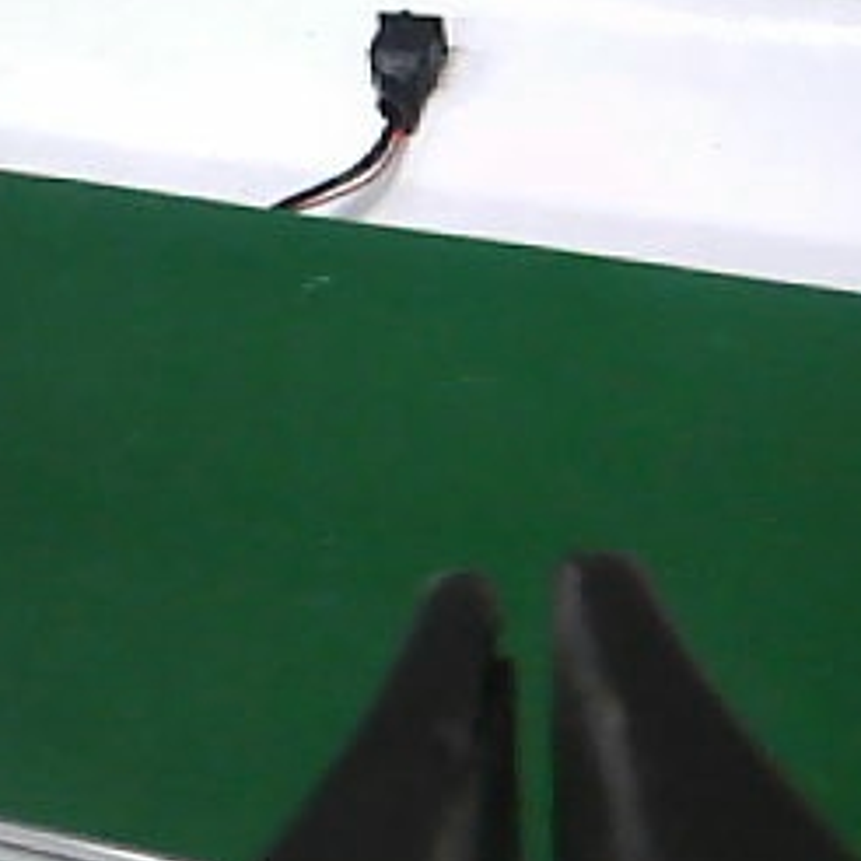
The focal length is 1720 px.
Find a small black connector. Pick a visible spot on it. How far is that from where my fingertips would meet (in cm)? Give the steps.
Where the fingertips would meet: at (558, 702), depth ≈ 11.7 cm
Small black connector: at (411, 43), depth ≈ 50.9 cm
Ahead = object depth - fingertip depth = 50.9 - 11.7 = 39.2 cm
Right of the fingertips ≈ -3.3 cm
Down from the fingertips ≈ -8.7 cm
Straight-line distance = sqrt(ahead^2 + right^2 + down^2) = sqrt(39.2^2 + (-3.3)^2 + (-8.7)^2) = 40.3 cm
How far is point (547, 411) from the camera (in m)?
0.354
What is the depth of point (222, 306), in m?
0.380
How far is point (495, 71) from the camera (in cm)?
52.2
